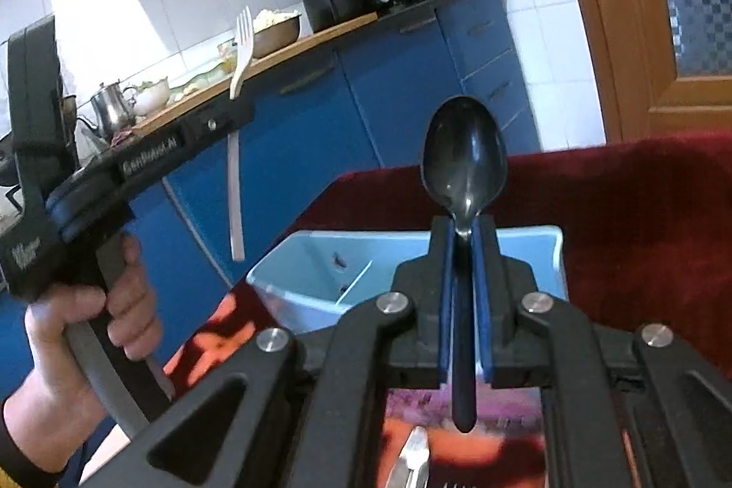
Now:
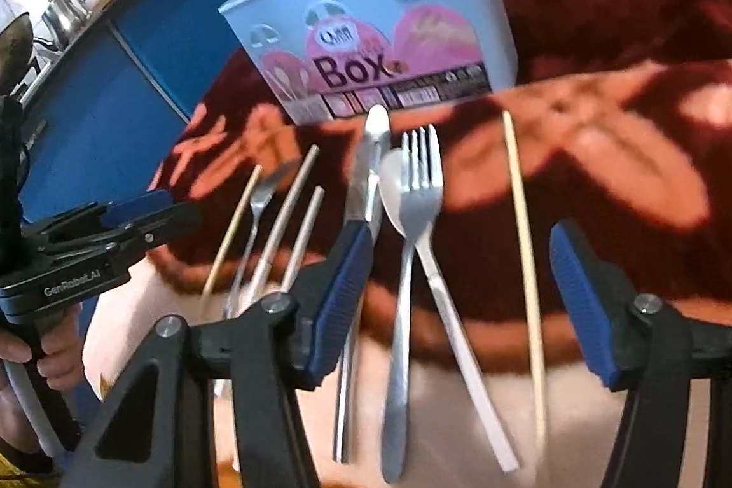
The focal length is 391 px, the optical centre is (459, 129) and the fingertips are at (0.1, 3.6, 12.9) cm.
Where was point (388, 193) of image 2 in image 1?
out of view
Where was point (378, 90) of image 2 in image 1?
[421, 406]
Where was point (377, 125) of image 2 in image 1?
[415, 457]
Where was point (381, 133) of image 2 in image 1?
[418, 465]
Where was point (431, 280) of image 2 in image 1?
out of view
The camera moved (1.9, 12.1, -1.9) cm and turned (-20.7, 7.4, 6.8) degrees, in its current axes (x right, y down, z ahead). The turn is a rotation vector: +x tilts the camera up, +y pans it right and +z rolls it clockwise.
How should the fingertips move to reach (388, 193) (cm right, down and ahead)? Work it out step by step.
Match in image 1: out of view, so can't triangulate
Depth: about 20.1 cm
Right of the camera = (x - centre x) * depth / focal length = (388 - 459) * 20.1 / 391 = -3.6 cm
Down from the camera = (y - centre y) * depth / focal length = (193 - 129) * 20.1 / 391 = 3.3 cm
From the fingertips = (right, down, depth) - fingertips = (-3.6, 3.3, 20.1) - (0.1, 3.6, 12.9) = (-3.7, -0.3, 7.2) cm
Is that point where the fingertips would close? no
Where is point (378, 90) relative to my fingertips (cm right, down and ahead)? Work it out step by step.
Match in image 1: (421, 406)
Lens distortion: too large to triangulate
Depth: about 25.4 cm
Right of the camera: about -5.4 cm
Down from the camera: about -2.6 cm
From the fingertips = (right, down, depth) - fingertips = (-5.4, -2.6, 25.4) - (0.1, 3.6, 12.9) = (-5.5, -6.2, 12.5) cm
Is that point where the fingertips would close? no
